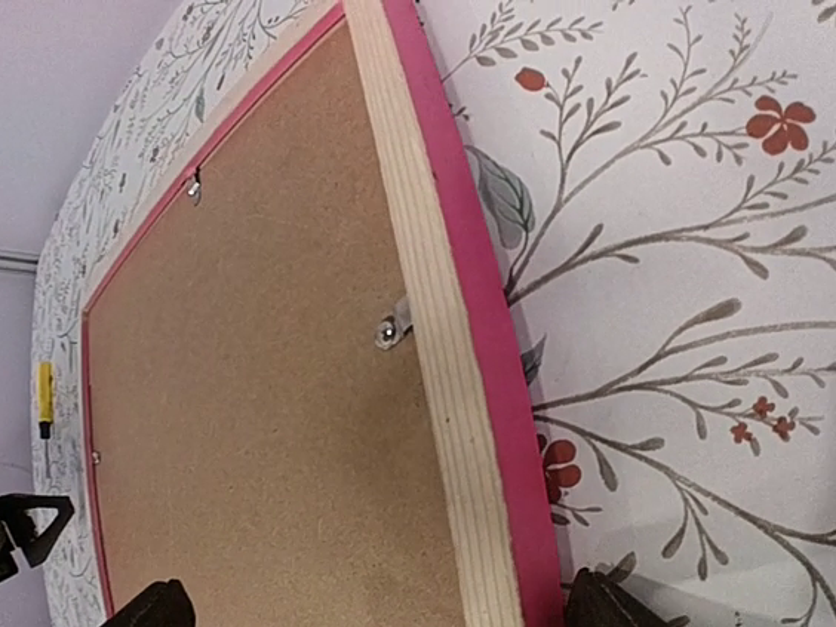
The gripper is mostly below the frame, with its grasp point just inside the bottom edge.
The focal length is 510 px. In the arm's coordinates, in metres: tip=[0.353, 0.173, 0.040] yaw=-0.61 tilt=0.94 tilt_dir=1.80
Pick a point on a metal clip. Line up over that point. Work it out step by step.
Metal clip: pixel (395, 326)
Going straight down, the gripper lands at: (442, 584)
Offset right in the picture ~ -0.012 m
Offset up in the picture ~ 0.062 m
Picture right, in the arm's axes = (cos(yaw), sin(yaw)) = (cos(-0.61), sin(-0.61)) = (0.820, -0.573)
Picture up, in the arm's axes = (-sin(yaw), cos(yaw)) = (0.573, 0.820)
Move = offset right * picture right + offset up * picture up = -0.012 * (0.820, -0.573) + 0.062 * (0.573, 0.820) = (0.026, 0.058) m
Target = tip + move = (0.353, 0.173) + (0.026, 0.058) = (0.379, 0.231) m
Distance to move = sqrt(0.026**2 + 0.058**2) = 0.064 m
Lined up before the move (within 0.02 m)? 0.064 >= 0.02, so no
